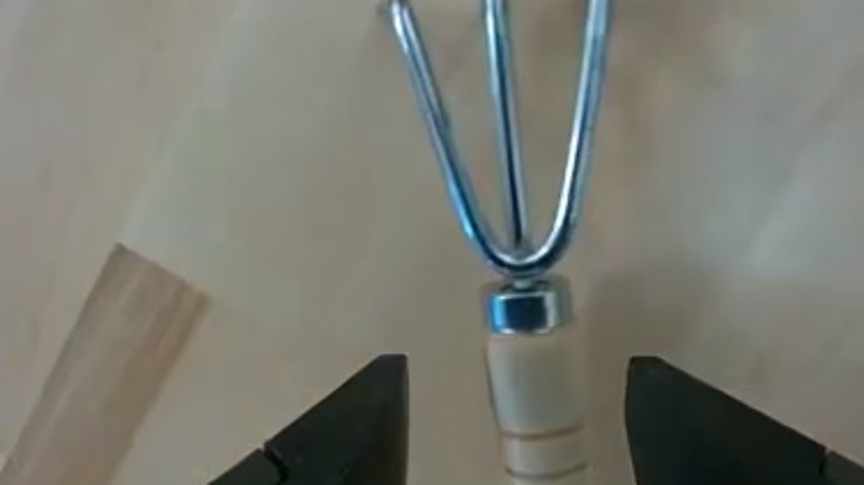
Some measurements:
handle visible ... Yes
